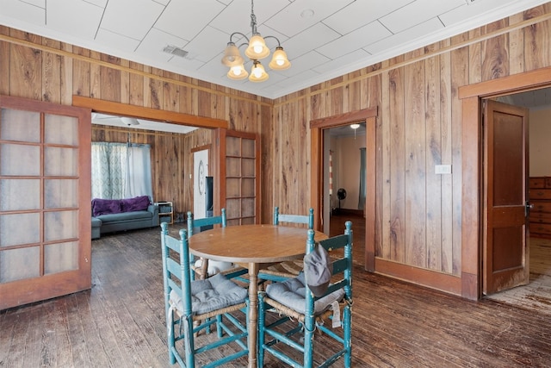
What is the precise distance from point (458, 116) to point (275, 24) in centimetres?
216

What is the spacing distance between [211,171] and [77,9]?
4030 mm

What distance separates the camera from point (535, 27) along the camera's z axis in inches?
93.1

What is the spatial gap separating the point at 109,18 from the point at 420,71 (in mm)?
3373

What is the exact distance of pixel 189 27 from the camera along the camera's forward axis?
2766 mm

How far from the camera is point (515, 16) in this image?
2457mm

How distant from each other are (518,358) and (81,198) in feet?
13.7

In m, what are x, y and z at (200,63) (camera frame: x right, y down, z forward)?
(-1.03, -1.64, 3.60)

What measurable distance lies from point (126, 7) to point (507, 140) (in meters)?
4.19

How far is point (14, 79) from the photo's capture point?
2.64 m

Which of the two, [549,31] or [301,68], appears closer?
[549,31]

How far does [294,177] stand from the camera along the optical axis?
4.59 meters

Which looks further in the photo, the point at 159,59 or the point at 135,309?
the point at 159,59

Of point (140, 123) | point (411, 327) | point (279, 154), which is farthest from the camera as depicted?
point (140, 123)

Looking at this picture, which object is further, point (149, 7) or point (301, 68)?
point (301, 68)

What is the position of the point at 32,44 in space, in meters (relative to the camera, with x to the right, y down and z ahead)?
(-2.50, -1.43, 2.71)

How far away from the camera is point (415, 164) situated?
313cm

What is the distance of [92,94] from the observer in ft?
10.1

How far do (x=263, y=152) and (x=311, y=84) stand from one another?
4.66 feet

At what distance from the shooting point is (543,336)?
6.82 ft

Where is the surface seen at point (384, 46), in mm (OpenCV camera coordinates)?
(1313, -1650, 3180)

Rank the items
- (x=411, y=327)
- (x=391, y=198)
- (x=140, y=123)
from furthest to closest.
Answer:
1. (x=140, y=123)
2. (x=391, y=198)
3. (x=411, y=327)

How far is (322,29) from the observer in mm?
2824
